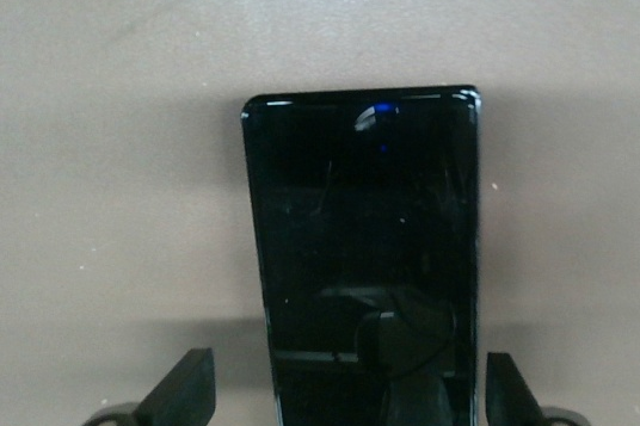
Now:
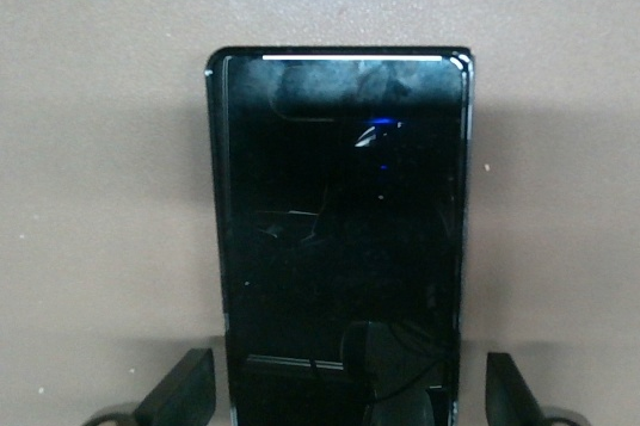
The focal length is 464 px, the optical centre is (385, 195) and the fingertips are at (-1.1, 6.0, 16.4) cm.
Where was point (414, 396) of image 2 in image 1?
[429, 383]
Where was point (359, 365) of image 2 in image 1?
[374, 357]
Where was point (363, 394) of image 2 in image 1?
[380, 383]
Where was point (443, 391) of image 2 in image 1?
[457, 378]
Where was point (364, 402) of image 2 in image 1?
[382, 388]
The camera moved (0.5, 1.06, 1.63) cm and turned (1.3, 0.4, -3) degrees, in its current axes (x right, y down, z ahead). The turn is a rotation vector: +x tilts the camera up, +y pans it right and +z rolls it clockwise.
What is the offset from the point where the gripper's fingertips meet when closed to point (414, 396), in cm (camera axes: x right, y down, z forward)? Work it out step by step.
In image 1: (429, 383)
Lens distortion: small
Corrected for the turn = (429, 383) rotated by (-1.3, -0.4, 3) degrees = (416, 397)
Disparity in x = 416 - 414 = 2 px, too small to triangulate
Estimated depth ≈ 14.4 cm
Right of the camera = (x - centre x) × depth / focal length = (414 - 385) × 14.4 / 464 = 0.9 cm
Down from the camera = (y - centre y) × depth / focal length = (396 - 195) × 14.4 / 464 = 6.2 cm
Offset = (right, down, depth) - fingertips = (0.9, 6.2, 14.4) - (-1.1, 6.0, 16.4) = (2.0, 0.2, -2.0) cm
If I closed now, would that point be between the fingertips? yes
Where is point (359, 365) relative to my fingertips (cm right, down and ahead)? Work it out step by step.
In image 1: (374, 357)
Lens distortion: small
Corrected for the turn = (374, 357) rotated by (-1.3, -0.4, 3) degrees = (362, 368)
Disparity in x = 362 - 359 = 3 px, too small to triangulate
Estimated depth ≈ 14.2 cm
Right of the camera = (x - centre x) × depth / focal length = (359 - 385) × 14.2 / 464 = -0.8 cm
Down from the camera = (y - centre y) × depth / focal length = (365 - 195) × 14.2 / 464 = 5.2 cm
Offset = (right, down, depth) - fingertips = (-0.8, 5.2, 14.2) - (-1.1, 6.0, 16.4) = (0.3, -0.8, -2.2) cm
If I closed now, would that point be between the fingertips? yes
